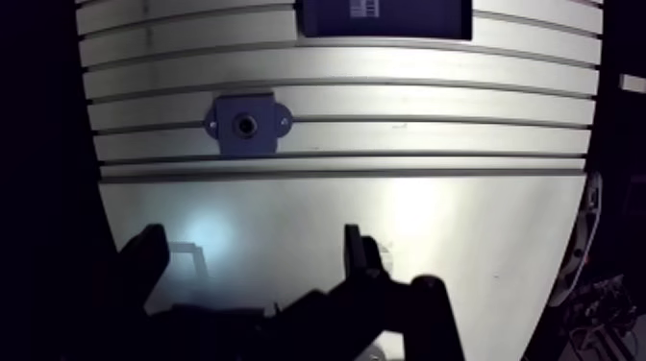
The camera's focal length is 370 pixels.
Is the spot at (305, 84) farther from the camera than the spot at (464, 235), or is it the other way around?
That would be the spot at (464, 235).
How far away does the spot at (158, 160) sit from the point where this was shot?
The spot at (158, 160) sits about 51.1 centimetres away.
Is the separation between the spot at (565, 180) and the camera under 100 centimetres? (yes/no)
yes
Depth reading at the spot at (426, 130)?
48.5 centimetres or so.
